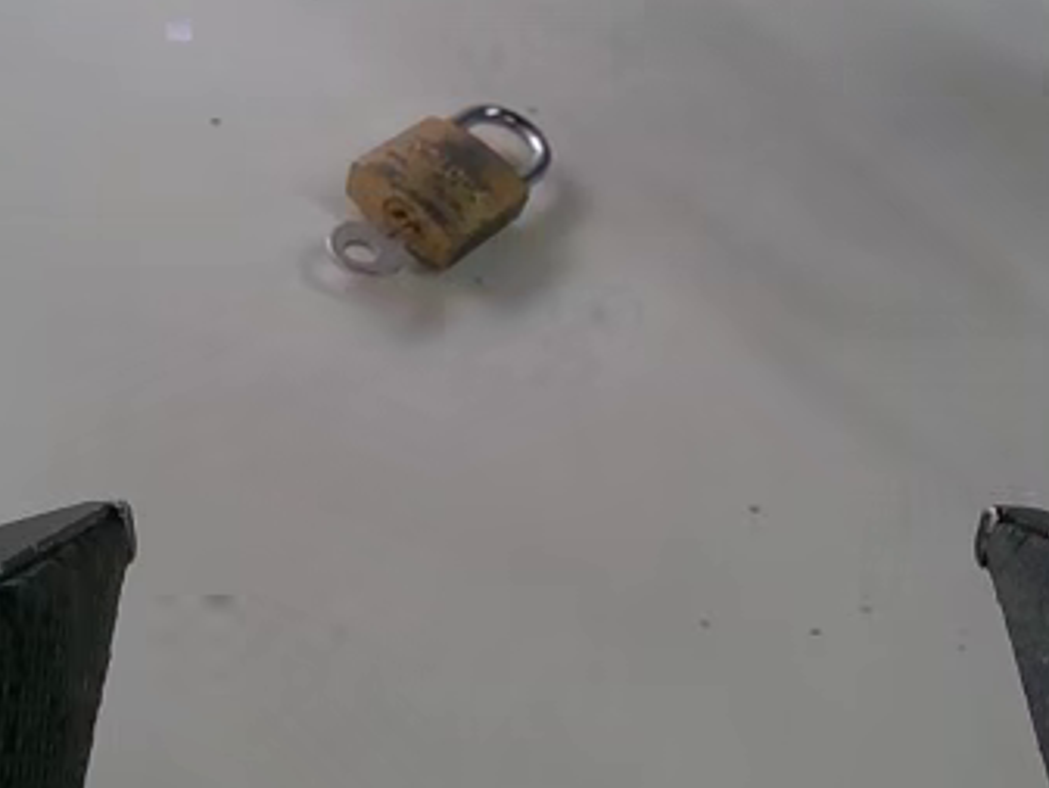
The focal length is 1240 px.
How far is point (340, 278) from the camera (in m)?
0.206
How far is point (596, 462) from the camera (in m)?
0.198
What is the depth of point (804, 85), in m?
0.282
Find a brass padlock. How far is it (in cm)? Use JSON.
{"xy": [434, 194], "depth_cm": 21.3}
